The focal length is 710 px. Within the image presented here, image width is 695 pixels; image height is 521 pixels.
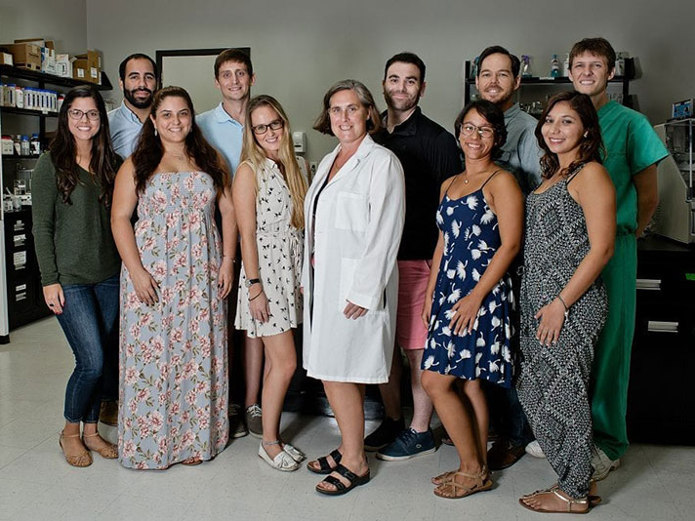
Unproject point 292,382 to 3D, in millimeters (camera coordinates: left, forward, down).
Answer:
(274, 3544, 608)

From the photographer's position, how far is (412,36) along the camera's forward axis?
21.9ft

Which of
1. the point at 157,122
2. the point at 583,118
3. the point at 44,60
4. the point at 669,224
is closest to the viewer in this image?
the point at 583,118

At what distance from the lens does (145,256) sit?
9.17 ft

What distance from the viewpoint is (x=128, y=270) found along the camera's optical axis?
9.18 feet

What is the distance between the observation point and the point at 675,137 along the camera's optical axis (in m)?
3.64

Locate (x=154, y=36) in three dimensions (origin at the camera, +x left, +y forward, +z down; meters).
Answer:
(1.94, 7.18, -2.25)

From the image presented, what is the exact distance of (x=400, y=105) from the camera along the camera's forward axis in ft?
9.72

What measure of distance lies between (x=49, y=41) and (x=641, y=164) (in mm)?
5413

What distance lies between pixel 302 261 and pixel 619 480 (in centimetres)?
153

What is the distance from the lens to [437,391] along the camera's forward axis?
2587 millimetres

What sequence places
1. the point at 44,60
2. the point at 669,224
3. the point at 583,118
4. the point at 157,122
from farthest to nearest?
the point at 44,60 > the point at 669,224 > the point at 157,122 > the point at 583,118

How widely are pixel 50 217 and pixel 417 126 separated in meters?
1.51

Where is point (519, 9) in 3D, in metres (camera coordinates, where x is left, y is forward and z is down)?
(-1.56, 6.49, -2.28)

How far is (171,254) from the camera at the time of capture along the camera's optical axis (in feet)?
9.17

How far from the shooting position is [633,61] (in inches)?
234

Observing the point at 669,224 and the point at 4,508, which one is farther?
the point at 669,224

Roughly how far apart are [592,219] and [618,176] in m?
0.55

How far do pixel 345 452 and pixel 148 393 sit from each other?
0.81 metres

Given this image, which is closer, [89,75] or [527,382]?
[527,382]

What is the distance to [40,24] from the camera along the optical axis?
21.4ft

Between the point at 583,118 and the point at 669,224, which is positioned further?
the point at 669,224

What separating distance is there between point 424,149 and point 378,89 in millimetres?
3990
